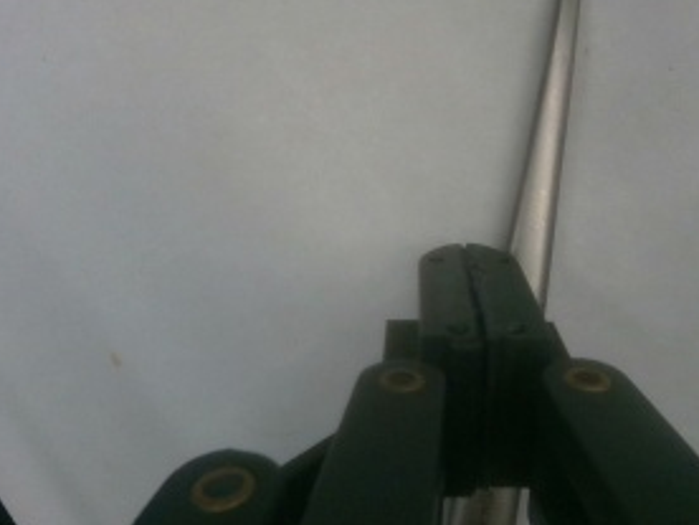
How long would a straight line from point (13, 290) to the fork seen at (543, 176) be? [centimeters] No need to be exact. 11 centimeters
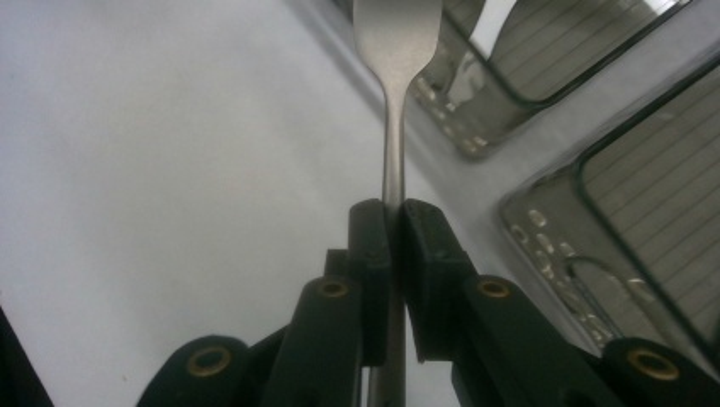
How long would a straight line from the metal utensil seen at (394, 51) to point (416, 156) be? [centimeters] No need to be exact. 12 centimeters
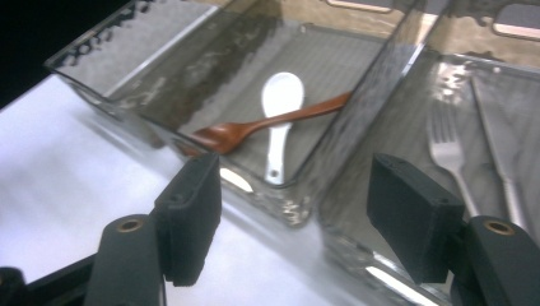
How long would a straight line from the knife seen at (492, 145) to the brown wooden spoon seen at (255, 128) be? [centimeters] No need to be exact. 20 centimeters
